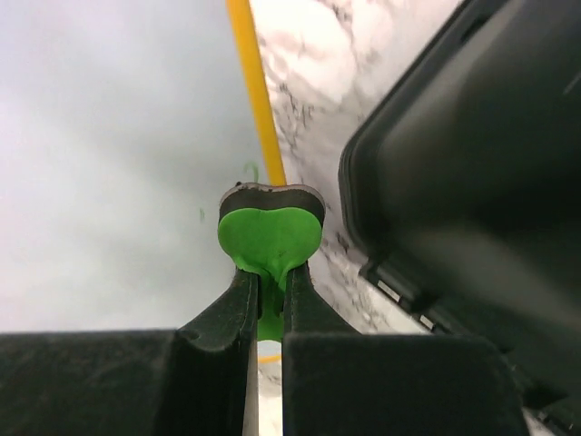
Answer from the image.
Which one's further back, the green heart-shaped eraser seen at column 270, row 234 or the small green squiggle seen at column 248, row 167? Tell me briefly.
The small green squiggle.
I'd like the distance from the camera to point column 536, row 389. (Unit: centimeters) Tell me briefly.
13.0 centimetres or so.
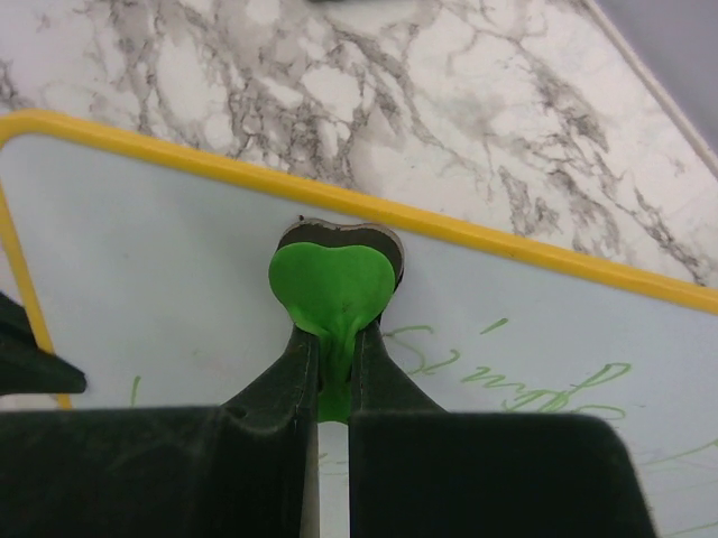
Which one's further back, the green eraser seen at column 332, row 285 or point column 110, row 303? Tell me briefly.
Point column 110, row 303.
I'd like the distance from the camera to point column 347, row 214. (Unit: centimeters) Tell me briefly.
12.7 centimetres or so.
